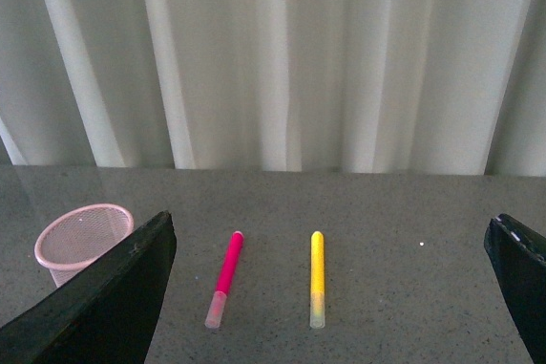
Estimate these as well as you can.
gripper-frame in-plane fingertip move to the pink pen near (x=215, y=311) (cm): left: 9.2, down: 29.4
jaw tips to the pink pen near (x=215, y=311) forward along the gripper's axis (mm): 183
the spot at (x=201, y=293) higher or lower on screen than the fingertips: lower
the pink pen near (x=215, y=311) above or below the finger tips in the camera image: below
